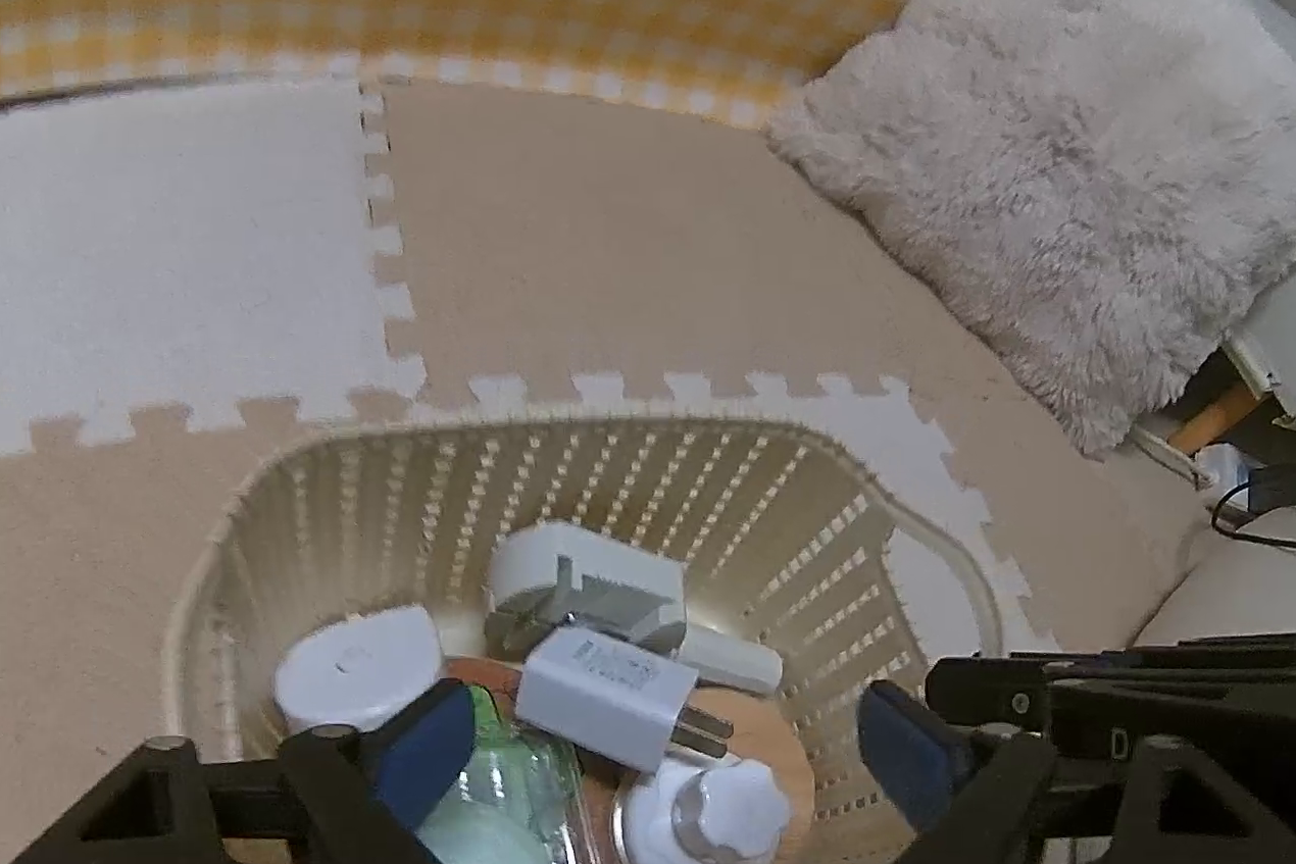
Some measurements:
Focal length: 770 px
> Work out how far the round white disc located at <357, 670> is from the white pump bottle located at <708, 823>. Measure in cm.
10.6
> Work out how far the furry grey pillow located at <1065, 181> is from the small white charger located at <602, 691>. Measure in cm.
44.0
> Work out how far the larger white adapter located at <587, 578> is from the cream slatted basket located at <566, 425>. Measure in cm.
4.7
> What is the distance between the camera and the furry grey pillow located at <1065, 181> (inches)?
16.4
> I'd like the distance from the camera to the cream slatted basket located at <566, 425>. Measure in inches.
7.8
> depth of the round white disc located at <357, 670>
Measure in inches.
7.9
